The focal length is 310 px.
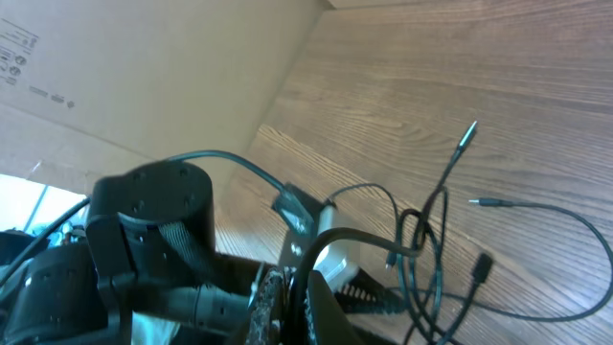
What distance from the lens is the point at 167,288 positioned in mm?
206

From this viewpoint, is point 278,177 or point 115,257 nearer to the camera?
point 115,257

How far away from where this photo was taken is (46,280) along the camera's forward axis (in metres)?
0.21

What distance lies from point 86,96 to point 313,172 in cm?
53.7

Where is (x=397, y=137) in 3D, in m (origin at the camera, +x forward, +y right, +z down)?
(0.562, 0.168, -0.060)

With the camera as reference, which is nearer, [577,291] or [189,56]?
[577,291]

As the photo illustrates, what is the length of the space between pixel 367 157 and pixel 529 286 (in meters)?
0.32

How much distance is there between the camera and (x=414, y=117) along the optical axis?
21.68 inches

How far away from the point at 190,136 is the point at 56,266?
0.67 meters

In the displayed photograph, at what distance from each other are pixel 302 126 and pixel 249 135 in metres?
0.23

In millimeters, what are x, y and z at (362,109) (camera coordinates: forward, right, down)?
(651, 123, -128)

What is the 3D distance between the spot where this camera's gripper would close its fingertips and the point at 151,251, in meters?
0.12

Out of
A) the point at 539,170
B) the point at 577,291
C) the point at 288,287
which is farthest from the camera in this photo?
the point at 539,170

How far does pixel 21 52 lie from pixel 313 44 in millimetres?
660

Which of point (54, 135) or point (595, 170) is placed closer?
point (595, 170)

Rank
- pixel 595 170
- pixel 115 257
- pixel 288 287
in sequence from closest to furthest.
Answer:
pixel 288 287
pixel 115 257
pixel 595 170

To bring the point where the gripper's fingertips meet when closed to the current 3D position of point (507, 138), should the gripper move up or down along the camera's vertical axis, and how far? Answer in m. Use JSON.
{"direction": "up", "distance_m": 0.079}

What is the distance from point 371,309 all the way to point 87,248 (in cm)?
22.7

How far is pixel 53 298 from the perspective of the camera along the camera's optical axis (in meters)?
0.20

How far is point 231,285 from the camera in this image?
222mm

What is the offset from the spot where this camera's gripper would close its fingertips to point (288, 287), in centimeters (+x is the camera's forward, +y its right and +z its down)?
(-1.4, -0.4, -0.5)

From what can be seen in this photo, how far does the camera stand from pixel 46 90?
2.135ft

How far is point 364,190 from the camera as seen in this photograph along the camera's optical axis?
22.54 inches

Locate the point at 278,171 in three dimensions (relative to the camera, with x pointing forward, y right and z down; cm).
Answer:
(78.8, -6.5, 0.1)

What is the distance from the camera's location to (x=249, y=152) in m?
0.93

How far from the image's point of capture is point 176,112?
0.81 meters

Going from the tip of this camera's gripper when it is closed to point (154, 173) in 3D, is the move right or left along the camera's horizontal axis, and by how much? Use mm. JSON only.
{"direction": "left", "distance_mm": 94}
